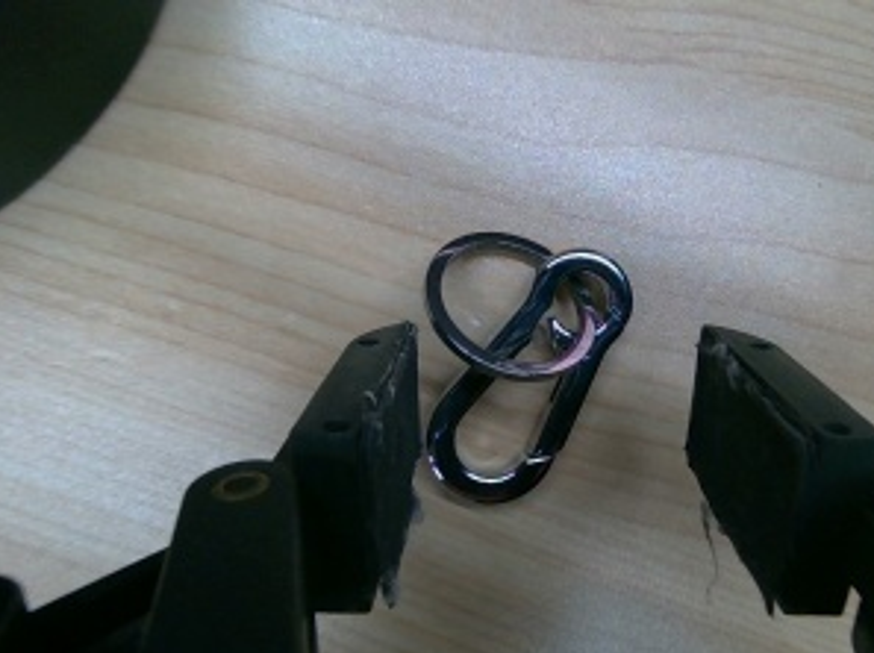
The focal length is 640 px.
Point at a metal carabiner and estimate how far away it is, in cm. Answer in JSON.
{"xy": [569, 269], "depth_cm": 11.6}
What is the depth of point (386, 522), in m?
0.076
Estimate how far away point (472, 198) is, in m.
0.116
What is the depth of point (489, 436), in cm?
11.6
